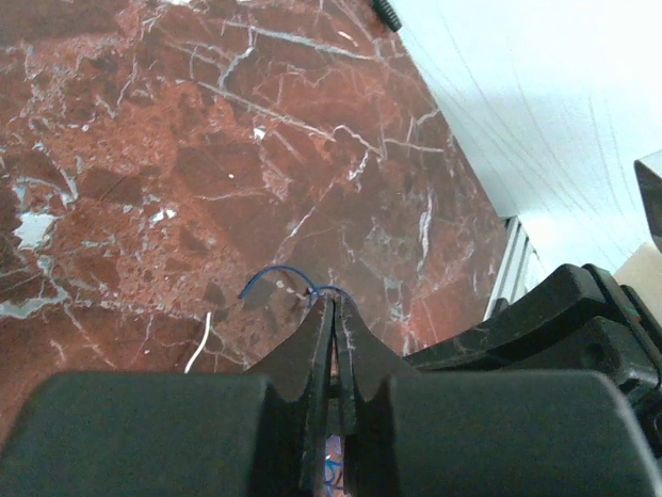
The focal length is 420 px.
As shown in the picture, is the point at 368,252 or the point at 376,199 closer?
the point at 368,252

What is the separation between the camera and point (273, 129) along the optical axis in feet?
1.106

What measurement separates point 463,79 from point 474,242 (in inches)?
10.05

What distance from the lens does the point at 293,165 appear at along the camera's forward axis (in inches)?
13.44

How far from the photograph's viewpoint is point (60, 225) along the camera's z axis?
0.207 m

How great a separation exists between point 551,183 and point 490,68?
0.201 m

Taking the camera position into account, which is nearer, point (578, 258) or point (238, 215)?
point (238, 215)

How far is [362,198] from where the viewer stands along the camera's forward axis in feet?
1.301

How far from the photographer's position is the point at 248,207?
0.296 meters

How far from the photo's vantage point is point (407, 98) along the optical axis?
0.529 metres

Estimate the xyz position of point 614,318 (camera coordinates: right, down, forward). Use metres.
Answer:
(0.102, 0.025, 0.147)

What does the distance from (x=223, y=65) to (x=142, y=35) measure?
0.200 feet

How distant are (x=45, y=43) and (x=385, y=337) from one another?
0.309 metres

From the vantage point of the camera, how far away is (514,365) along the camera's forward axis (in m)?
0.166

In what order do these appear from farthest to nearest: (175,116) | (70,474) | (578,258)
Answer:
(578,258) → (175,116) → (70,474)

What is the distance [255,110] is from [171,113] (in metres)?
0.075

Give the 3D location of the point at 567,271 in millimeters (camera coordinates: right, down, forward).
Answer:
(91, 9, 159)

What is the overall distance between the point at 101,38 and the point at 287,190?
0.153 m

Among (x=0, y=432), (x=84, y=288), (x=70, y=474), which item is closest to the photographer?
(x=70, y=474)

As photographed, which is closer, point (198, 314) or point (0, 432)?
point (0, 432)

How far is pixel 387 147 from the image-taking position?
0.456 metres

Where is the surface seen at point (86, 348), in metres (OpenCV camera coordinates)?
(-0.118, 0.048, 0.200)

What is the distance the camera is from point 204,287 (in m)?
0.253
